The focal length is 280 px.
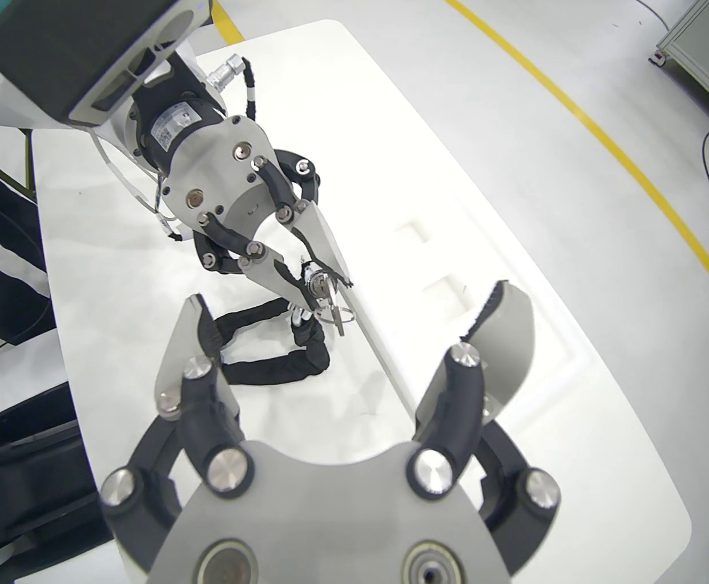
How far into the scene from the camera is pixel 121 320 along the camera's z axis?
316mm

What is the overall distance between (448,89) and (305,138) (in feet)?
4.531

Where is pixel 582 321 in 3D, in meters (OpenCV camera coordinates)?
(0.877, 0.116, 1.049)

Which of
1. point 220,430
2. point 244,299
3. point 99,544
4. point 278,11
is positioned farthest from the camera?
point 278,11

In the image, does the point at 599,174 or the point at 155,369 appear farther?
the point at 599,174

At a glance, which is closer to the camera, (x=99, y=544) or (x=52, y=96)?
(x=52, y=96)

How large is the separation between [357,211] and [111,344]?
1.116ft

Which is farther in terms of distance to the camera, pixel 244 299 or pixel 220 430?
pixel 244 299

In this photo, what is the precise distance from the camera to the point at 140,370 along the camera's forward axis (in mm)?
302

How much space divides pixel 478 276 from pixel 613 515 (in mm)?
321

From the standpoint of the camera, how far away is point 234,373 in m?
0.301

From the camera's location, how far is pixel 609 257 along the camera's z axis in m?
1.153

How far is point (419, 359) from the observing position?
0.979 ft

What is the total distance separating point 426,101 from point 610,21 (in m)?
2.113

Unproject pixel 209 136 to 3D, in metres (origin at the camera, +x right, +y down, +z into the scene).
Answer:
(-0.096, -0.102, 0.169)

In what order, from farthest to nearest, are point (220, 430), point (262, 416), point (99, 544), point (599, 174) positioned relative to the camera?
1. point (599, 174)
2. point (99, 544)
3. point (262, 416)
4. point (220, 430)

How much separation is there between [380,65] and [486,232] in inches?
59.97

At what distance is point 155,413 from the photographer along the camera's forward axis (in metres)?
0.292

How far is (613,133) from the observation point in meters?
1.414

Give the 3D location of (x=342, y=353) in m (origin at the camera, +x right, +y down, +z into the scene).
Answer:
(-0.017, 0.074, 0.326)

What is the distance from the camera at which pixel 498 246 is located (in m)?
0.346

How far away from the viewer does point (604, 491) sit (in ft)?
1.000

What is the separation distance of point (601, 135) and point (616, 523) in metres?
1.871
